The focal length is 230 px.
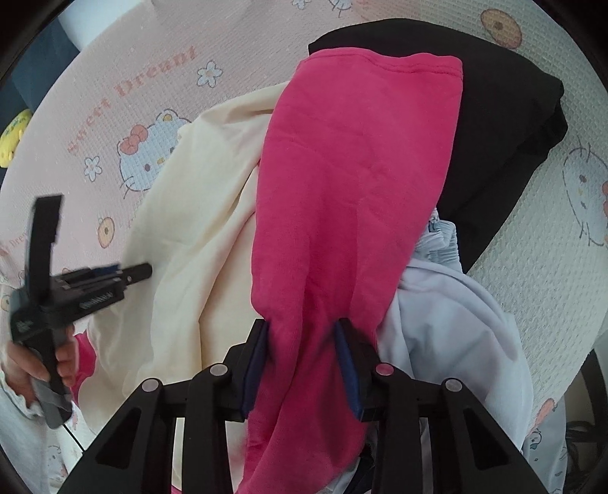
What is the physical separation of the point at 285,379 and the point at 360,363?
3.9 cm

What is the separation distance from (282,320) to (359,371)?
46 mm

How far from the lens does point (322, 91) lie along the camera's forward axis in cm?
15.3

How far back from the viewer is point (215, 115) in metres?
0.223

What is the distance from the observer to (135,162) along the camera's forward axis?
1.060ft

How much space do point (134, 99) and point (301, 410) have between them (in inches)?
20.94

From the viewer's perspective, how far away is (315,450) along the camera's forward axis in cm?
9.1

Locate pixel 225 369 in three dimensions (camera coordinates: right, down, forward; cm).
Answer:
(-3.1, 4.2, 8.0)

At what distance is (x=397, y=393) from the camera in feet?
0.219

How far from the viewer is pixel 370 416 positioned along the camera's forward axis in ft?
0.206

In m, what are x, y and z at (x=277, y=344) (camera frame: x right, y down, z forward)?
(-0.013, 0.040, 0.106)

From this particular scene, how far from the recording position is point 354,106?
0.143 meters

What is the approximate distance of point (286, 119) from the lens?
0.145m

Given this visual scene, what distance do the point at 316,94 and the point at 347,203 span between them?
4.08 inches

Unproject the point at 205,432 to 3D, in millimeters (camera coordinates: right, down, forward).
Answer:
(-26, 45, 45)

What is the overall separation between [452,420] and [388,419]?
21 millimetres

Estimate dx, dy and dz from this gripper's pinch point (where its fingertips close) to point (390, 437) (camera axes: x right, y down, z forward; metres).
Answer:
(0.022, 0.011, -0.082)

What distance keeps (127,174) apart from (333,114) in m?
0.393

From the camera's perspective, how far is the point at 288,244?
11.7 cm
